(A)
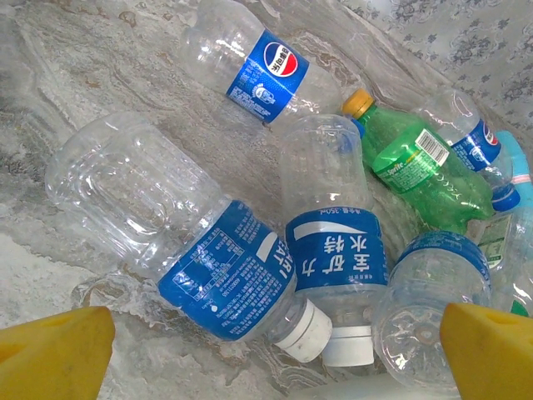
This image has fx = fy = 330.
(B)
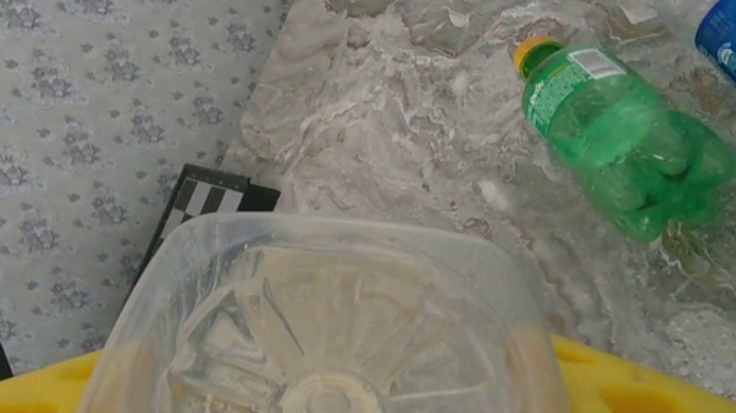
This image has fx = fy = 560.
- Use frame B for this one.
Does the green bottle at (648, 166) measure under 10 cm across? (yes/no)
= yes
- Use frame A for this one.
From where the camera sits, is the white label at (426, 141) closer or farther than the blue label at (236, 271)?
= farther
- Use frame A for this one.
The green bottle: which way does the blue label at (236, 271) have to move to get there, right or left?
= right
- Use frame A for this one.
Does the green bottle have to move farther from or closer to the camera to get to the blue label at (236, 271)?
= closer
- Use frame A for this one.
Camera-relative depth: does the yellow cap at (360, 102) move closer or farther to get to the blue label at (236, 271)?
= closer
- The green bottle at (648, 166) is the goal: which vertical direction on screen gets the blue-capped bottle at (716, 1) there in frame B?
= down
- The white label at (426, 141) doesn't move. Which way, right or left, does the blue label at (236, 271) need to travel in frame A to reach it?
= right
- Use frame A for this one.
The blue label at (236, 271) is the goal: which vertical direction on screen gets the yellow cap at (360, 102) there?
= down
